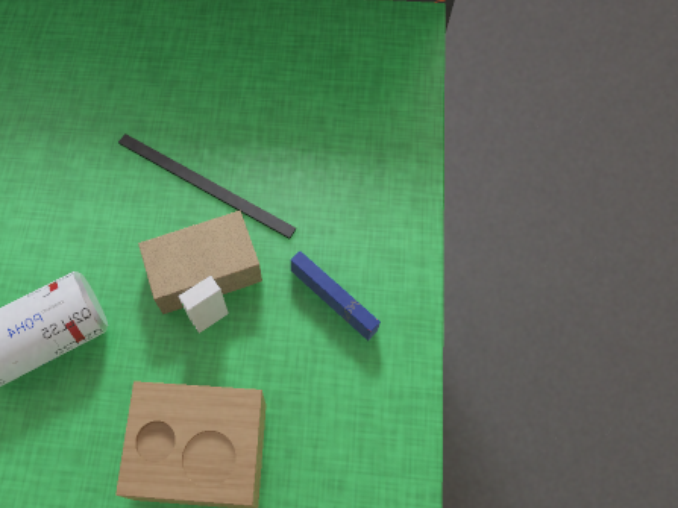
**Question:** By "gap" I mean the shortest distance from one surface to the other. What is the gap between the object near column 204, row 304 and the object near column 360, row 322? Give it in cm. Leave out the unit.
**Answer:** 8

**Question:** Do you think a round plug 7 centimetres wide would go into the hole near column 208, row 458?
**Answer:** No

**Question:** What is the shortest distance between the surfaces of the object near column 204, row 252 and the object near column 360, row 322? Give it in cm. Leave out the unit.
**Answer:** 3

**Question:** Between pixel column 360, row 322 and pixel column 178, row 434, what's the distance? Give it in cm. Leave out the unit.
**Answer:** 20

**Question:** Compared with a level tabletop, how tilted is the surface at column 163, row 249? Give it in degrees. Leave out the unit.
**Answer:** 0

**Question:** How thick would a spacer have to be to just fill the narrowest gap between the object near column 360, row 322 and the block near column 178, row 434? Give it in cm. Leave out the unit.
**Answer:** 11

